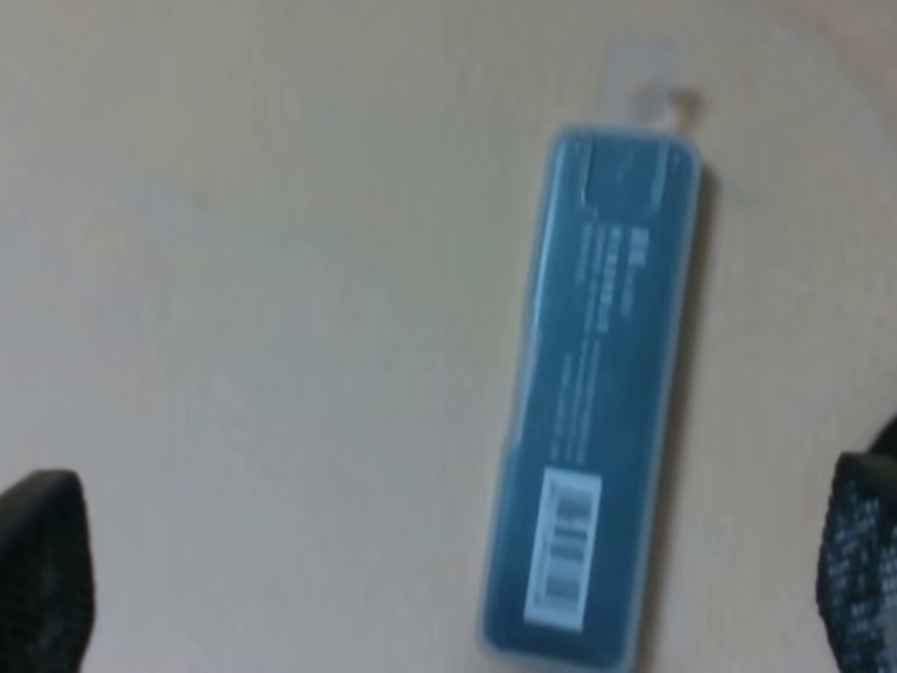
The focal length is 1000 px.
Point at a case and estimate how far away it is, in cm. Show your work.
Position in the image: (593, 482)
Opposite edges: (517, 386), (667, 406)
Span in the image = √((667 - 517)² + (406 - 386)²) = 151 px
Real span ≈ 3.2 cm
Distance = focal length · real span / span in the image = 1000 · 3.2 / 151 = 21.2 cm
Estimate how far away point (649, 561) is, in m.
0.223
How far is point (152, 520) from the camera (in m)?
0.240
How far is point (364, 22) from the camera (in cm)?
24.5
